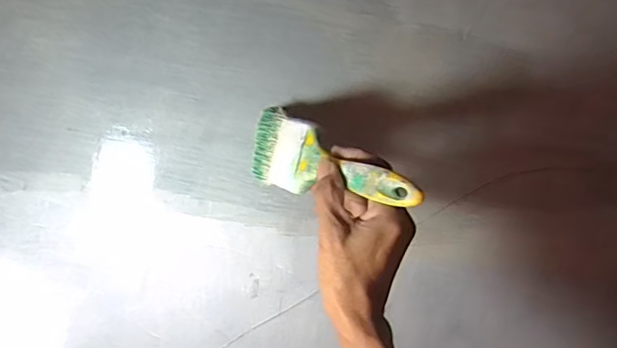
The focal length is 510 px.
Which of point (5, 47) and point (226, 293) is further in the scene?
point (226, 293)

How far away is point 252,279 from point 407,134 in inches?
8.64

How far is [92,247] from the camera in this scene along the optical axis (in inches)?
19.68

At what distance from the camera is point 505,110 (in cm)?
54.9

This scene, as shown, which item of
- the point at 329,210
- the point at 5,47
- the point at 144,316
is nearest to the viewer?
the point at 329,210

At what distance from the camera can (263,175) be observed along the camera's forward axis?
1.578 feet

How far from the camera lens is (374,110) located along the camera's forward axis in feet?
1.68

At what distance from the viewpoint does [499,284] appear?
596 millimetres

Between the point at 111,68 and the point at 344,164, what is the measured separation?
0.23 m

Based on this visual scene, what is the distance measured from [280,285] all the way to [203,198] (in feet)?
0.41

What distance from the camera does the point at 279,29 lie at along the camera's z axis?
19.15 inches

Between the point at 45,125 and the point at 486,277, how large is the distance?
0.49 metres

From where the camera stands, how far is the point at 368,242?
1.213 ft

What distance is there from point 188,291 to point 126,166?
0.14 meters

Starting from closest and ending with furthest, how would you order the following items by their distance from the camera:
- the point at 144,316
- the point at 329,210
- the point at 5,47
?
the point at 329,210 → the point at 5,47 → the point at 144,316

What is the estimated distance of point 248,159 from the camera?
1.638 feet

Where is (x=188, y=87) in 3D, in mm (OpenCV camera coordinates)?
(-113, -81, 479)

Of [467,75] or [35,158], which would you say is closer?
[35,158]

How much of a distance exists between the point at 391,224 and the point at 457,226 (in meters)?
0.22

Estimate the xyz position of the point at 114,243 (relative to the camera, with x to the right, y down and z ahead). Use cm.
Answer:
(-19.3, 6.9, 50.1)

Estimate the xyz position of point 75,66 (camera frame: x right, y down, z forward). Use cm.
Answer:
(-20.9, -9.6, 46.0)

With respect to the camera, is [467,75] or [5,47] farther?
[467,75]

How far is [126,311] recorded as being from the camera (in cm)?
51.6
